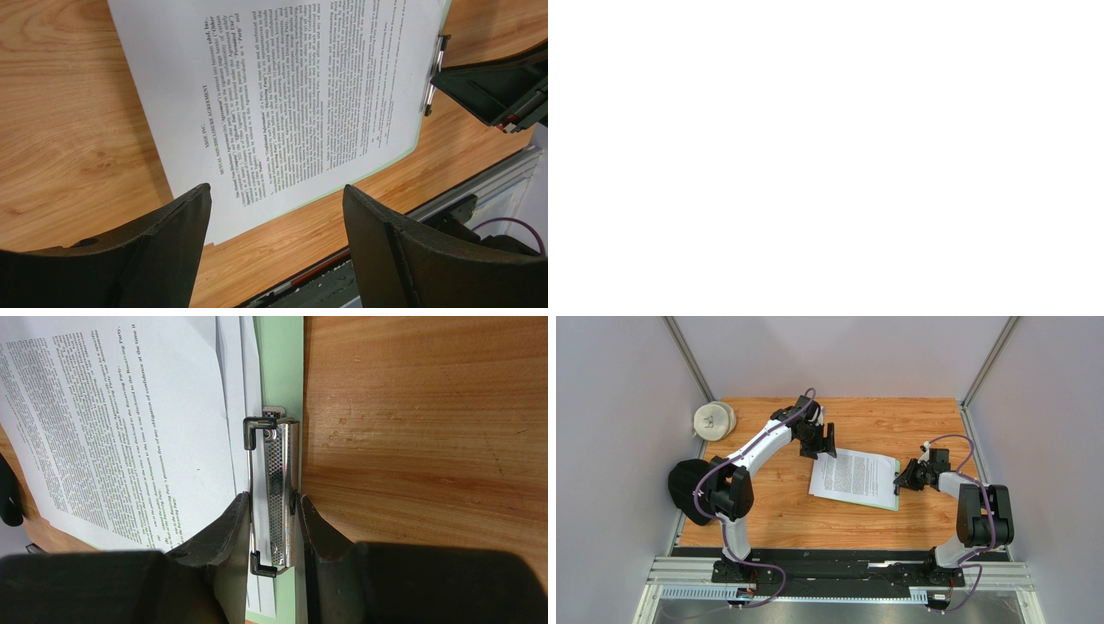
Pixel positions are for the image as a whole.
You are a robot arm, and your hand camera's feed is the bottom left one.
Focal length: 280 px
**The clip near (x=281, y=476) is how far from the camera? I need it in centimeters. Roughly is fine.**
About 14cm

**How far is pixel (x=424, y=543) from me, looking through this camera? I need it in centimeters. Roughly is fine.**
About 12cm

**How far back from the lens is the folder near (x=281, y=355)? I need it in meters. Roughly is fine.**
About 0.13m

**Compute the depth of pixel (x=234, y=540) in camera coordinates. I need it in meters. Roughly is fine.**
About 0.09m

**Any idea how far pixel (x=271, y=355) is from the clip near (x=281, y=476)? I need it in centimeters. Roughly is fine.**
About 6cm

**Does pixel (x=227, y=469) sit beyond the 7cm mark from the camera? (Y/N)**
Y

